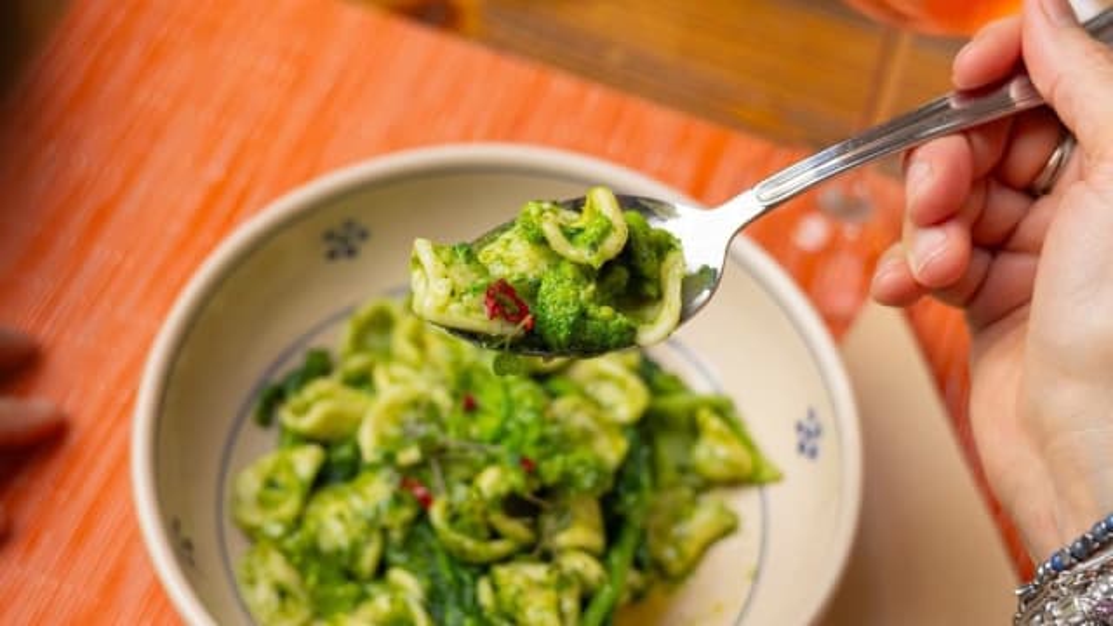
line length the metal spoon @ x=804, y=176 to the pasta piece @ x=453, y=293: 8.1 cm
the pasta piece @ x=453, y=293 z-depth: 39.5 cm
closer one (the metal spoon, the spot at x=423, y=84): The metal spoon
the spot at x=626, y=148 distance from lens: 53.8 cm
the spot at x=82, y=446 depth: 47.4 cm
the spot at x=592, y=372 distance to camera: 48.5 cm
